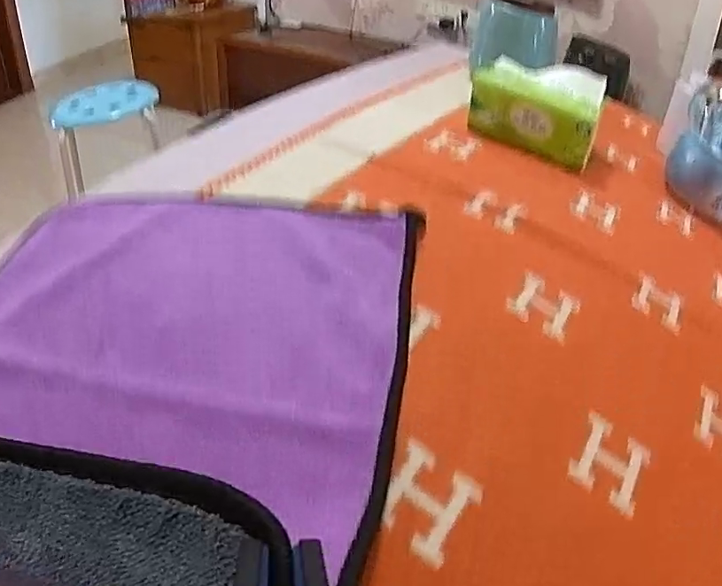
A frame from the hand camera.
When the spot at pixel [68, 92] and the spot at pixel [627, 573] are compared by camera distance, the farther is the spot at pixel [68, 92].
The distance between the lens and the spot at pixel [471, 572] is 21.2 centimetres.
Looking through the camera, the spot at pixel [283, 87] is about 220.6 centimetres away.
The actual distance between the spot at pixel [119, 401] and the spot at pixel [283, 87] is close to 217.9 centimetres.
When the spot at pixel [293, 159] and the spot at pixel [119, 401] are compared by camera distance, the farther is the spot at pixel [293, 159].
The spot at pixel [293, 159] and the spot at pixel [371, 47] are 191.6 centimetres apart.
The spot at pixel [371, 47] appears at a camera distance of 213.8 centimetres.
